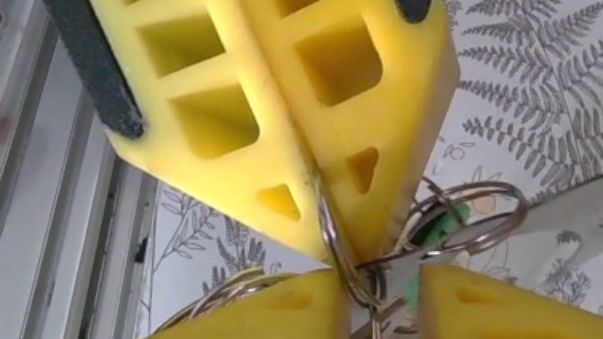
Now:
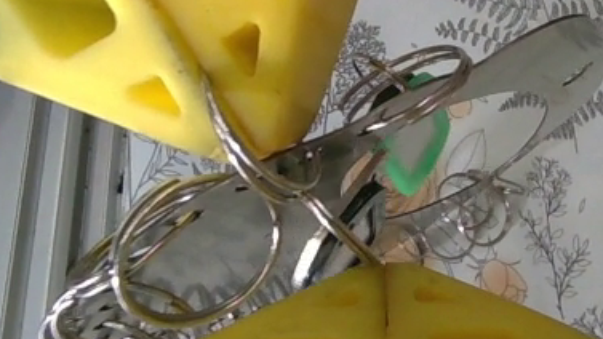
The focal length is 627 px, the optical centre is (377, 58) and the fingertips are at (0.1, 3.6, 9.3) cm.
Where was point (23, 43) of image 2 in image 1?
[175, 143]
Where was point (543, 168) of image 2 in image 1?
[562, 270]
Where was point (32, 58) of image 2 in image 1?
[180, 156]
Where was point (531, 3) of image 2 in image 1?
[555, 108]
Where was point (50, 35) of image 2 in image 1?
[199, 138]
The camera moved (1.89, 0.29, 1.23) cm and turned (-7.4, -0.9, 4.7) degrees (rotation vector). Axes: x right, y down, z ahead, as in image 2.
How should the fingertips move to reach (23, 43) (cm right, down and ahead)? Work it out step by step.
In image 1: (175, 143)
Lens distortion: small
Corrected for the turn = (175, 143) rotated by (7.4, 0.9, -4.7) degrees = (192, 77)
Parallax in x = 192 - 23 = 169 px
Pixels from centre = 192 - 377 = -185 px
Depth = (focal length * move right - pixels from centre * move ahead) / parallax = (627 * 1.89 - (-185) * 1.23) / 169 = (1185.03 - (-227.55)) / 169 = 1412.58 / 169 = 8.4 cm
Right of the camera = (x - centre x) * depth / focal length = (23 - 377) * 8.4 / 627 = -4.7 cm
Down from the camera = (y - centre y) * depth / focal length = (43 - 58) * 8.4 / 627 = -0.2 cm
From the fingertips = (right, down, depth) - fingertips = (-4.7, -0.2, 8.4) - (0.1, 3.6, 9.3) = (-4.8, -3.8, -0.9) cm
Is that point where the fingertips would close? no
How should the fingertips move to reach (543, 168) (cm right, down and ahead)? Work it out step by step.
In image 1: (562, 270)
Lens distortion: small
Corrected for the turn = (562, 270) rotated by (7.4, 0.9, -4.7) degrees = (580, 168)
Parallax in x = 580 - 543 = 37 px
Pixels from centre = 580 - 377 = 203 px
Depth = (focal length * move right - pixels from centre * move ahead) / parallax = (627 * 1.89 - 203 * 1.23) / 37 = (1185.03 - 249.69) / 37 = 935.34 / 37 = 25.3 cm
Right of the camera = (x - centre x) * depth / focal length = (543 - 377) * 25.3 / 627 = 6.7 cm
Down from the camera = (y - centre y) * depth / focal length = (168 - 58) * 25.3 / 627 = 4.4 cm
From the fingertips = (right, down, depth) - fingertips = (6.7, 4.4, 25.3) - (0.1, 3.6, 9.3) = (6.6, 0.8, 16.0) cm
Is that point where the fingertips would close? no
